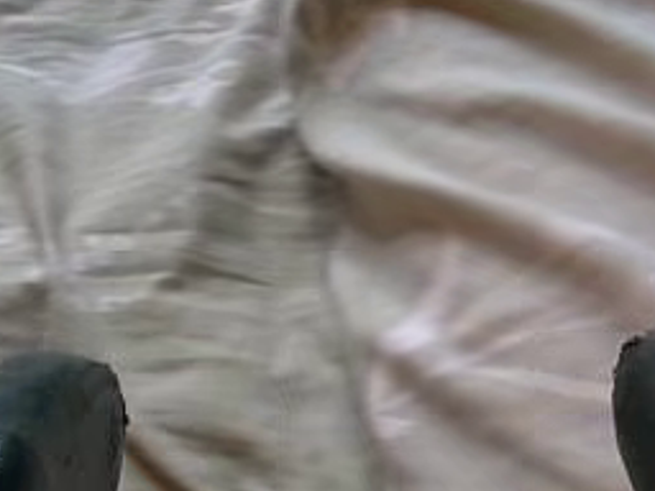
depth of pixel column 574, row 67
Use millimeters. Reply in plain English.
Roughly 366 millimeters from the viewpoint.
depth of pixel column 423, row 205
Use millimeters. Reply in plain English.
Roughly 357 millimeters from the viewpoint.
depth of pixel column 282, row 297
Use millimeters. Reply in plain English.
Roughly 453 millimeters from the viewpoint.
depth of pixel column 118, row 6
Use millimeters. Reply in plain English.
Roughly 628 millimeters from the viewpoint.
depth of pixel column 623, row 106
Use millimeters. Reply in plain English.
Roughly 346 millimeters from the viewpoint.
